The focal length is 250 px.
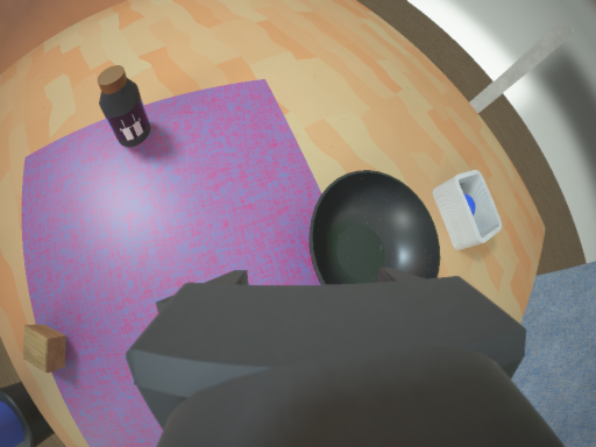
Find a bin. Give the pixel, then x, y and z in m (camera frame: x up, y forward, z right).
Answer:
(461,213), at (0.014, 0.312, 0.237)

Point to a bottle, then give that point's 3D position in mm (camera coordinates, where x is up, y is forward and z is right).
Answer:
(122, 106), at (118, 192, -176)

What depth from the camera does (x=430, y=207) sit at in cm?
34.7

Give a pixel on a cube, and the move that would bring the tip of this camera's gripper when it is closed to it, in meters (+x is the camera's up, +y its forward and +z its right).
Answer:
(48,346), offset (-0.090, 0.003, -0.251)

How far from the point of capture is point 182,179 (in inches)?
10.22

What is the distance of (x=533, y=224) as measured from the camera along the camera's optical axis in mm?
459

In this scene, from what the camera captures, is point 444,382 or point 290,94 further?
point 290,94

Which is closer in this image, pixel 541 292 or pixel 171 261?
pixel 171 261

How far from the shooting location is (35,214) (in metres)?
0.191

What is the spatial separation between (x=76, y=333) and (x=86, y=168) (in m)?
0.194

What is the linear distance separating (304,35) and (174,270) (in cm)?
47.1

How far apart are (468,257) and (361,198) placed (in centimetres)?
22.7

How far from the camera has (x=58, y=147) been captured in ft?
0.725

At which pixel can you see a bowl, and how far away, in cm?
[371, 231], 30.0 cm

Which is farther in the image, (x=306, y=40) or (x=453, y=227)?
(x=306, y=40)

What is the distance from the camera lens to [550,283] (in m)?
0.493

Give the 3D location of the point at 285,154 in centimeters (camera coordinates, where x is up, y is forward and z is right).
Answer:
(8.6, 30.4, -1.5)

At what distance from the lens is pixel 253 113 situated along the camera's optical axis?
1.017 ft

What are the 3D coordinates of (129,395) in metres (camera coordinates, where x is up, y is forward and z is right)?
(-0.178, 0.177, -0.174)

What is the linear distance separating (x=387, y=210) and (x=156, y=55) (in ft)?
1.401

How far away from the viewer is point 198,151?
274mm
